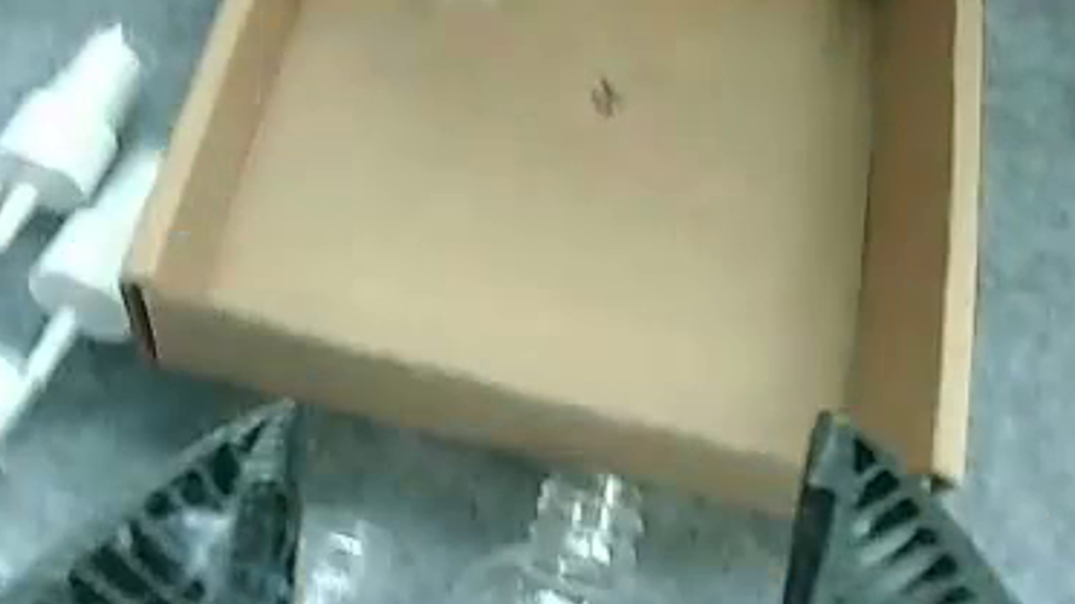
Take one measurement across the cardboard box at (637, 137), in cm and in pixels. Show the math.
Physical span ≈ 15.4 cm
Edge pixels: (207, 51), (975, 205)
Apparent span = √((975 − 207)² + (205 − 51)²) = 783 px
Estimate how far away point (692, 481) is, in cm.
25.6
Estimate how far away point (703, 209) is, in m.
0.297
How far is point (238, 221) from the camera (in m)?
0.285
